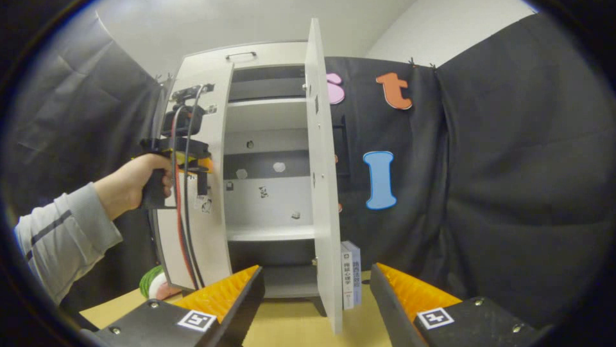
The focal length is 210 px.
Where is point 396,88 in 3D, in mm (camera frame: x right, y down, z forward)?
(522, -585, 1059)

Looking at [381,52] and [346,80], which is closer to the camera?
[346,80]

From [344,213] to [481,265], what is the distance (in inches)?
32.89

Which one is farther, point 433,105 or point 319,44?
point 433,105

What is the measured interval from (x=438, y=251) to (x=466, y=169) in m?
0.586

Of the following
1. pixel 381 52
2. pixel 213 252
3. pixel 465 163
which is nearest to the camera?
pixel 213 252

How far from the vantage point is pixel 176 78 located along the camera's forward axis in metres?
0.571

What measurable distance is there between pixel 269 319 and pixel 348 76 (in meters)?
1.350

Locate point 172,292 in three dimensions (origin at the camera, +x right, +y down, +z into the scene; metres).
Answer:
(-0.550, 0.524, 0.549)

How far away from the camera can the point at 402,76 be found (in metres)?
1.081

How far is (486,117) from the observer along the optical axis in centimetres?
73.0

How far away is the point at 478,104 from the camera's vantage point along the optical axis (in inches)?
30.32

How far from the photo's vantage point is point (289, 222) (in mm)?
886

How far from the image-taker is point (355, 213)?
0.972 meters

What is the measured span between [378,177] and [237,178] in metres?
0.678

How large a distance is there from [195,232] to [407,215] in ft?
3.229

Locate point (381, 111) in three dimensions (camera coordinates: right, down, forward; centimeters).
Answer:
(39.9, -39.1, 103.1)

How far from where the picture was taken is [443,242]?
0.973m

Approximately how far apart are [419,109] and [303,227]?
3.293 ft

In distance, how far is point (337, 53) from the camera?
2240 millimetres

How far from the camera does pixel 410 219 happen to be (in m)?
0.987

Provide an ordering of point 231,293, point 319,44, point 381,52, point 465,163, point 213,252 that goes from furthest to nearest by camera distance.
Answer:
point 381,52 > point 465,163 > point 213,252 > point 319,44 > point 231,293

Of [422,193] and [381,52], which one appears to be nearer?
[422,193]
